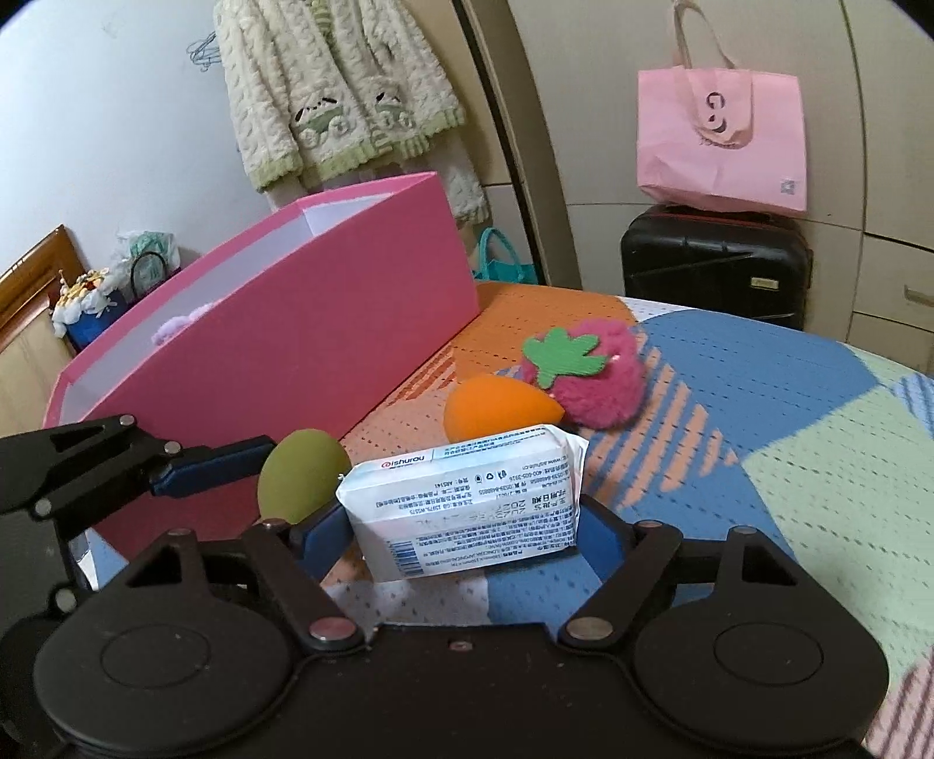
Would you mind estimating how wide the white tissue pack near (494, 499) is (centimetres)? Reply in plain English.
To fit around the white tissue pack near (494, 499), the fingers should spread 4.2 cm.
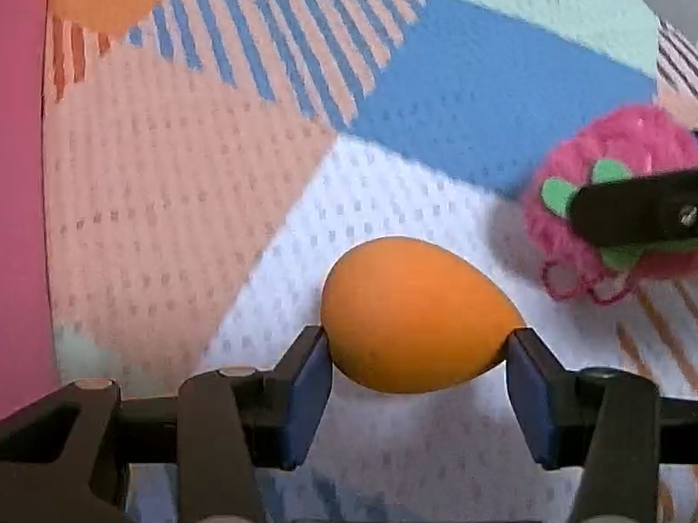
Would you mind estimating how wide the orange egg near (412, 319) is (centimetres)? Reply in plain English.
To fit around the orange egg near (412, 319), the fingers should spread 4.6 cm.
